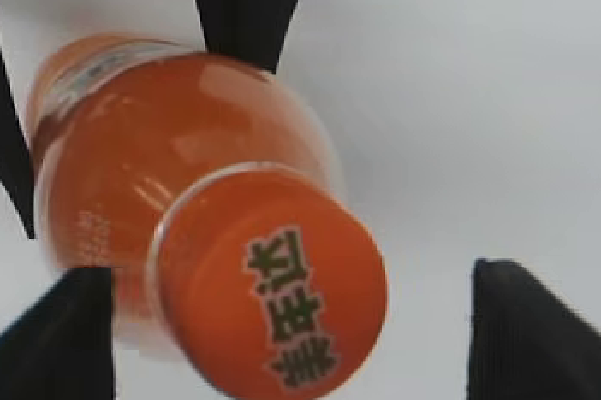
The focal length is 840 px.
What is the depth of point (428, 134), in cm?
37.2
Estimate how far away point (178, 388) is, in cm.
35.0
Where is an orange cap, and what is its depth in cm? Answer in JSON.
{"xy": [271, 272], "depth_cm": 10.6}
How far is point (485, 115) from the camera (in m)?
0.380
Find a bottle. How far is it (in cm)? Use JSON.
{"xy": [218, 289], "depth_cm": 10.5}
